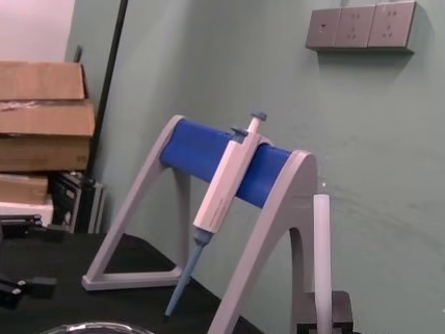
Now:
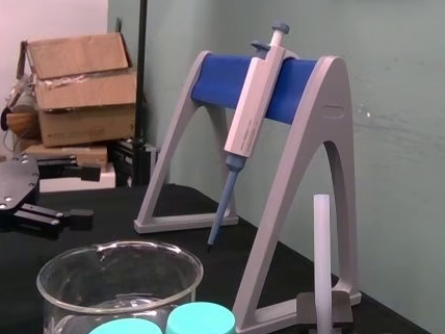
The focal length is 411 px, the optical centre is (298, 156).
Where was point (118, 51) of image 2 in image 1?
[76, 82]
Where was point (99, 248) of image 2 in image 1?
[69, 328]
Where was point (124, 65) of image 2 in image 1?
[80, 96]
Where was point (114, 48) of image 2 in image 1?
[73, 78]
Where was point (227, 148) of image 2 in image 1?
[196, 223]
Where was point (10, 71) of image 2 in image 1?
out of view
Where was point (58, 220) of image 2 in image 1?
[20, 288]
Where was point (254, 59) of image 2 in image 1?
[231, 143]
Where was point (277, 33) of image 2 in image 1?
[255, 120]
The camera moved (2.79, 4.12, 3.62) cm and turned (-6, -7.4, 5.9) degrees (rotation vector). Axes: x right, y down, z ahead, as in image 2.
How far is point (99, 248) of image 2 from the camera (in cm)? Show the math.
In image 1: (69, 328)
Lens distortion: small
Corrected for the turn = (69, 328) rotated by (6, 7.4, -5.9) degrees = (156, 289)
Parallax in x = 156 - 99 = 57 px
Pixels from centre = 156 - 298 = -142 px
Depth = (focal length * move right - pixels from centre * move ahead) / parallax = (411 * 2.79 - (-142) * 3.62) / 57 = (1146.69 - (-514.04)) / 57 = 1660.73 / 57 = 29.1 cm
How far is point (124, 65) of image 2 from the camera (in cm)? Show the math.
In image 1: (80, 96)
Lens distortion: small
Corrected for the turn = (80, 96) rotated by (6, 7.4, -5.9) degrees = (134, 75)
Parallax in x = 134 - 124 = 10 px
Pixels from centre = 134 - 298 = -164 px
Depth = (focal length * move right - pixels from centre * move ahead) / parallax = (411 * 2.79 - (-164) * 3.62) / 10 = (1146.69 - (-593.68)) / 10 = 1740.37 / 10 = 174.0 cm
